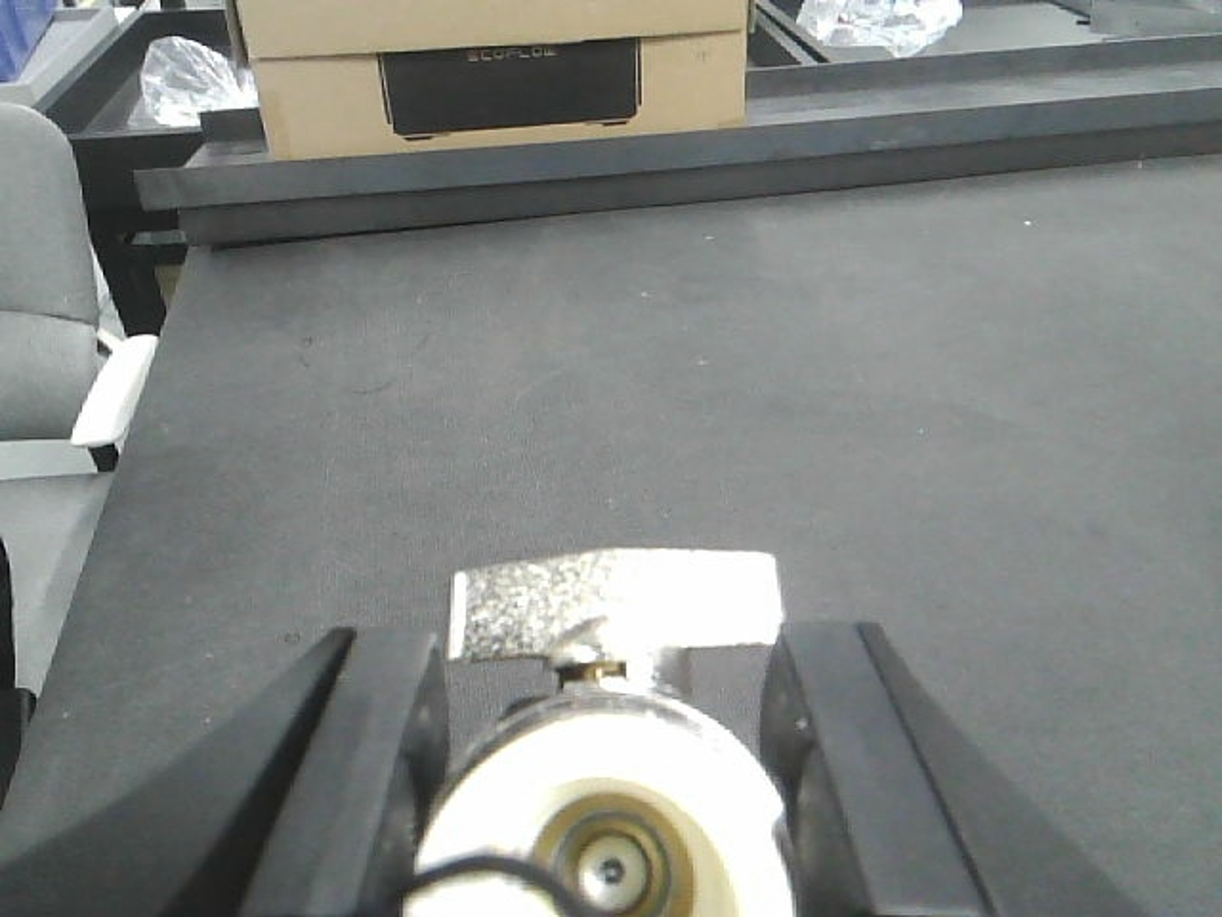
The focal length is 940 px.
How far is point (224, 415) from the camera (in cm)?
71.6
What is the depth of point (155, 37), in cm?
182.9
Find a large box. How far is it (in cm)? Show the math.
Pixel: (363, 77)
Endpoints: (256, 79), (743, 79)
Span in pixels = 743 - 256 = 487 px
Real span: about 46.7 cm
Depth = focal length * real span / span in pixels = 940 * 46.7 / 487 = 90.1 cm
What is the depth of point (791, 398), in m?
0.719
